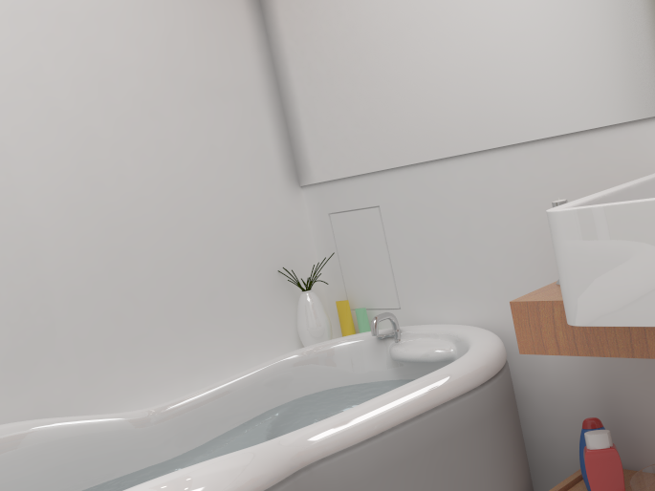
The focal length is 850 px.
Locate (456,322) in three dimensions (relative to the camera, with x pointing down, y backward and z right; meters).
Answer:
(0.23, -2.53, 0.38)

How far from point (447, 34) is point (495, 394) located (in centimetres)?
96

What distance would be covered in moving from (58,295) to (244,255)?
25.4 inches

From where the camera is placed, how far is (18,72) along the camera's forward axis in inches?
89.2

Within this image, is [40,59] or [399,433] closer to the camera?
[399,433]

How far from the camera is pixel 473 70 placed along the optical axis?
228 centimetres

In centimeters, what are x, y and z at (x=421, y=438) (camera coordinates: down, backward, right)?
(43, -189, 21)

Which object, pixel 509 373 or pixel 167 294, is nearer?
pixel 509 373

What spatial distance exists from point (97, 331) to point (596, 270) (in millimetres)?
1412

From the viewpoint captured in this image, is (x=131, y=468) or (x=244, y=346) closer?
(x=131, y=468)

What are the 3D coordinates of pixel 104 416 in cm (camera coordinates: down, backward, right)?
(44, -213, -57)

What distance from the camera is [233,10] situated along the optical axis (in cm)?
276

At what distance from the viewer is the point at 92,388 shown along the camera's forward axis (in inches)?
92.2

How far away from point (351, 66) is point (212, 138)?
0.49m

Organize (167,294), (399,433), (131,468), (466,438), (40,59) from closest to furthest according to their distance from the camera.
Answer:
1. (399,433)
2. (466,438)
3. (131,468)
4. (40,59)
5. (167,294)

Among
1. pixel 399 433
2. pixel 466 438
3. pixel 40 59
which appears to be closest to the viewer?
pixel 399 433

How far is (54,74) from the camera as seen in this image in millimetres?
2332

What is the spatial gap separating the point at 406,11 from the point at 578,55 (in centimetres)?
55

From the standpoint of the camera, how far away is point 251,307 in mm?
2728

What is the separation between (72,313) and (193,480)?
1.05 metres

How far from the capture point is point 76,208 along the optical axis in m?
2.35

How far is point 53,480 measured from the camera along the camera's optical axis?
6.76 feet

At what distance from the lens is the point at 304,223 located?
9.51 feet
